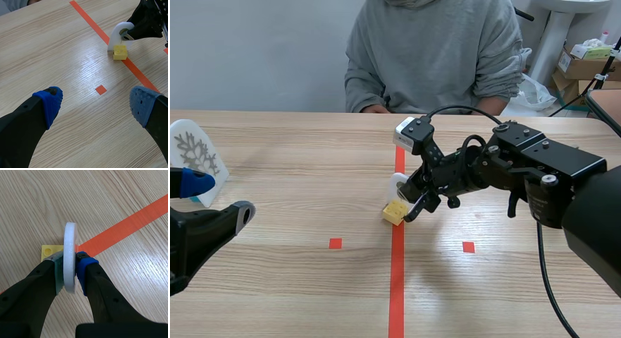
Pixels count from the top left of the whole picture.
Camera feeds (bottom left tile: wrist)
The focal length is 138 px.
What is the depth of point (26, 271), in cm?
16.1
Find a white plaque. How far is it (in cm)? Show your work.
Location: (70, 240)
Edges: (70, 292), (71, 222)
Apparent size = √((71 − 70)² + (292 − 222)²) = 70 px
Real size ≈ 5.3 cm
Distance from the camera = focal length × real size / apparent size = 138 × 5.3 / 70 = 10.4 cm
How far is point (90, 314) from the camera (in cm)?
15.4
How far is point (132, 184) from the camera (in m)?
0.17
